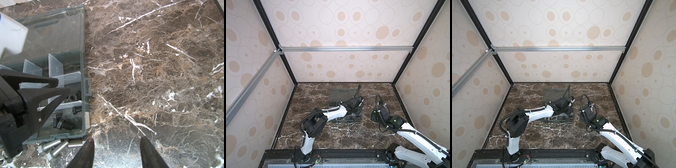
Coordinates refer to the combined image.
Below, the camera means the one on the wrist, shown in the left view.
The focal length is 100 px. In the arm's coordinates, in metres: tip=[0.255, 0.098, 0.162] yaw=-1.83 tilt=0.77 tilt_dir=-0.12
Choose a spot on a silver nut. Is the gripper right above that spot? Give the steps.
Silver nut: at (0, 161)
Where the gripper would land: (125, 127)
Offset right in the image: about -0.313 m
Offset up in the image: about -0.073 m
Image right, in the arm's axes = (cos(yaw), sin(yaw)) = (cos(-1.83), sin(-1.83)) = (-0.256, -0.967)
Image up, in the arm's axes = (-sin(yaw), cos(yaw)) = (0.967, -0.256)
Move = offset right * image right + offset up * image up = -0.313 * (-0.256, -0.967) + (-0.073) * (0.967, -0.256) = (0.010, 0.321) m
Target = tip + move = (0.255, 0.098) + (0.010, 0.321) = (0.265, 0.419) m
Length of the move = sqrt(0.010^2 + 0.321^2) = 0.321 m
Lined up (within 0.02 m)? 0.321 >= 0.02, so no
